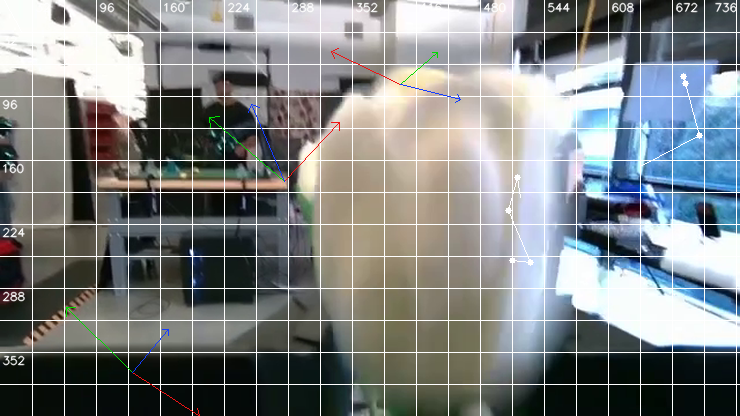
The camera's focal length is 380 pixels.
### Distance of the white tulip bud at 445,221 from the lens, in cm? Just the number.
6.3

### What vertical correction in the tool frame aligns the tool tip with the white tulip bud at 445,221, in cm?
3.1 up

